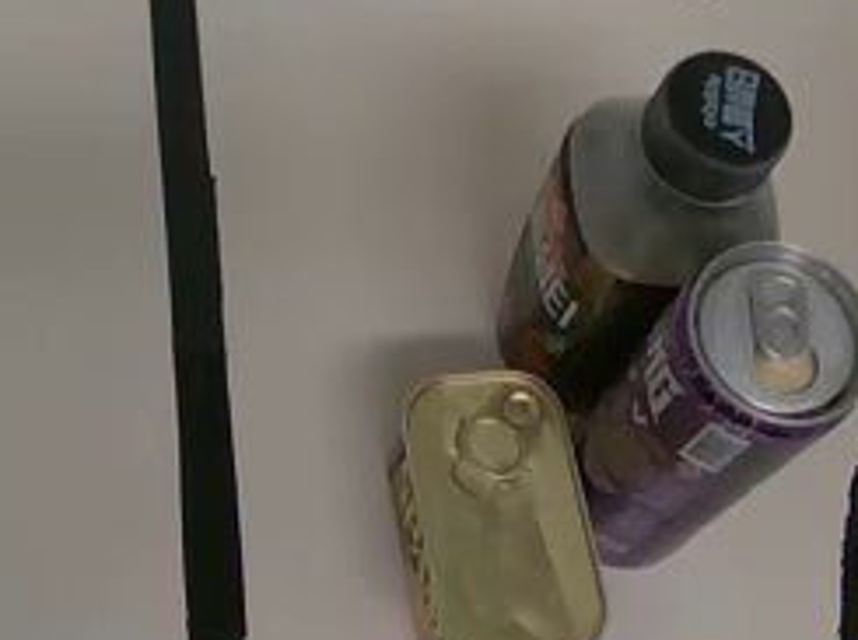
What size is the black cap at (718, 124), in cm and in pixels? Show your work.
Real size ≈ 4.1 cm
Edge pixels: (676, 188), (755, 69)
Size in the image = √((755 - 676)² + (188 - 69)²) = 143 px
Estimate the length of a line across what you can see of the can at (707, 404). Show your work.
Real size ≈ 5.1 cm
Edge pixels: (644, 341), (773, 470)
Size in the image = √((773 - 644)² + (470 - 341)²) = 182 px
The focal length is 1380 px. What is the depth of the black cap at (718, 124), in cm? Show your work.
Depth = focal length × real size / size in the image = 1380 × 4.1 / 143 = 39.6 cm
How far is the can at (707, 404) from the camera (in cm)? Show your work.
Depth = focal length × real size / size in the image = 1380 × 5.1 / 182 = 38.7 cm
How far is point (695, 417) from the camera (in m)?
0.381
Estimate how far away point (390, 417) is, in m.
0.505
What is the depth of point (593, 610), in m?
0.444
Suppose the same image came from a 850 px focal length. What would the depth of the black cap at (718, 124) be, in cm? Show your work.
Depth = focal length × real size / size in the image = 850 × 4.1 / 143 = 24.4 cm
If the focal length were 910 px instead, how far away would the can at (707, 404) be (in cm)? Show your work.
Depth = focal length × real size / size in the image = 910 × 5.1 / 182 = 25.5 cm
